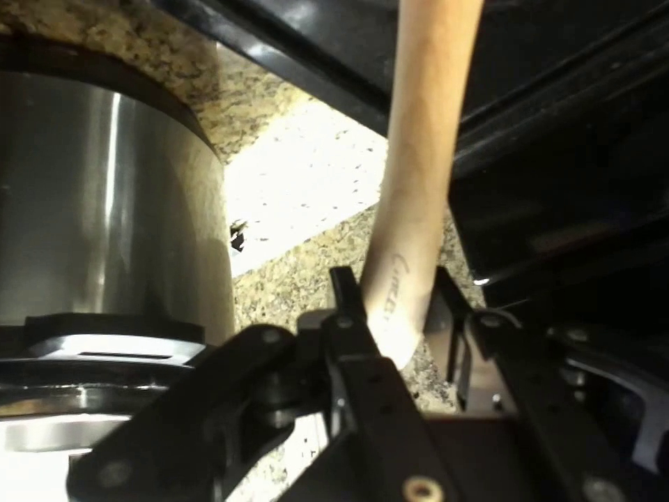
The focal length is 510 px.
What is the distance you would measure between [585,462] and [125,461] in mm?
70

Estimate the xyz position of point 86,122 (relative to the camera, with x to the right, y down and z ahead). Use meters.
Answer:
(-0.129, -0.067, 0.258)

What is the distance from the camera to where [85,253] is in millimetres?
233

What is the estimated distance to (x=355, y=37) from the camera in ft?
0.826

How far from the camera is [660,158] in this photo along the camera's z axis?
0.276 m

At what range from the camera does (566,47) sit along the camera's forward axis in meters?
0.281

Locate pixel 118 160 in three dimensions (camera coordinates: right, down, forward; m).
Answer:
(-0.114, -0.048, 0.262)

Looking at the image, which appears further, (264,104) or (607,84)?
(264,104)

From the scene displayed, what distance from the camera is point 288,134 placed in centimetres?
40.2

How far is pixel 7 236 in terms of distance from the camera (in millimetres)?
219

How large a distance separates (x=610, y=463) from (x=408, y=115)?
100 millimetres

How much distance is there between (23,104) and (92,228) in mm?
73

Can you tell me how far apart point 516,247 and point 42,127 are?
0.892 feet

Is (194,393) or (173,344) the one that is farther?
(173,344)

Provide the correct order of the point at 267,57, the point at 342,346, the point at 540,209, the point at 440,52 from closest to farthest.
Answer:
1. the point at 342,346
2. the point at 440,52
3. the point at 267,57
4. the point at 540,209

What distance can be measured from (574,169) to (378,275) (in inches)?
7.81

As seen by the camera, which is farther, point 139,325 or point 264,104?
point 264,104

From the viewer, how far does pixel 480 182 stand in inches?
13.28

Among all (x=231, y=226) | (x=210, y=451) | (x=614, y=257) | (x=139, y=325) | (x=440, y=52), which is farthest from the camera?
(x=231, y=226)

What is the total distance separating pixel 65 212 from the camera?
23.5 centimetres

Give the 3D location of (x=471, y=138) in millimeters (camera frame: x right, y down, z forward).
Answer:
(86, -71, 329)

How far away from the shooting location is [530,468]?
0.280 ft

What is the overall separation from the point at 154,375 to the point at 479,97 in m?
0.239
